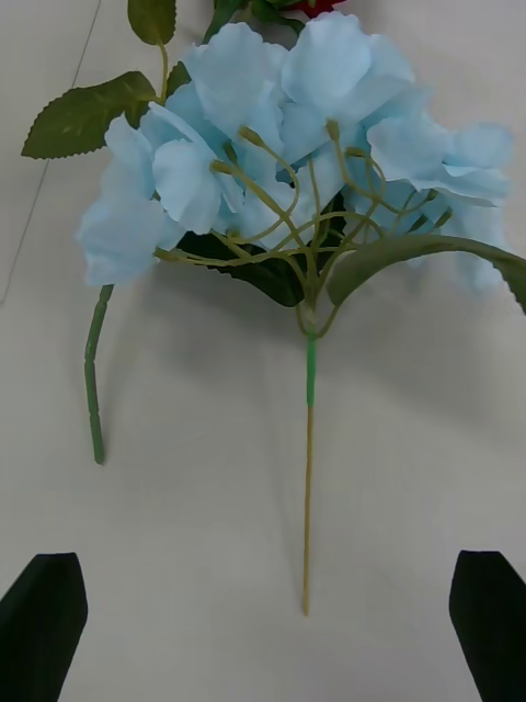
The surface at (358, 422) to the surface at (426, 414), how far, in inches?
About 1.4 inches.
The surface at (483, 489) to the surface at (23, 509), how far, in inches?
About 10.2 inches.
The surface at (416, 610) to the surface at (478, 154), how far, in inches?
About 9.1 inches.
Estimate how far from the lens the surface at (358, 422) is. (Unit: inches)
About 9.0 inches.
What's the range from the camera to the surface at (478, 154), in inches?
About 6.5 inches.
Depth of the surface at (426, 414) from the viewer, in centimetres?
About 22.5 centimetres.
